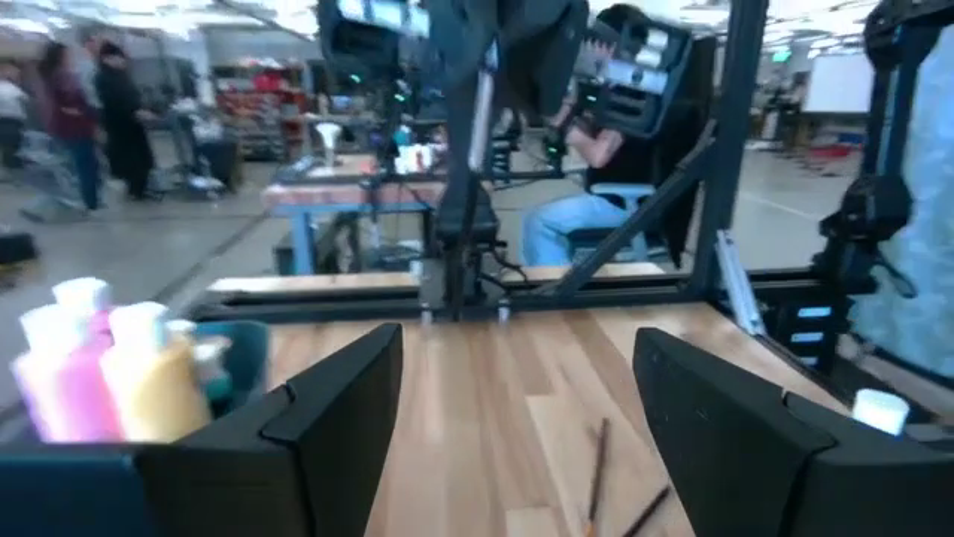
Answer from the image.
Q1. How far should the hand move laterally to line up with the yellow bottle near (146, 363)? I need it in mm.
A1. Left by 222 millimetres.

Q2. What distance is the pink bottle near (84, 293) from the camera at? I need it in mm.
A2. Around 335 millimetres.

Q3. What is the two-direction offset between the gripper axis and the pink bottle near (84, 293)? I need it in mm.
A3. Left by 289 millimetres; down by 73 millimetres.

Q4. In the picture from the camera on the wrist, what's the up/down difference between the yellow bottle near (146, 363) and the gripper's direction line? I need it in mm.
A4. Down by 102 millimetres.

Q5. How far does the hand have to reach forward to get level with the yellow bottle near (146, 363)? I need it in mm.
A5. Around 169 millimetres.

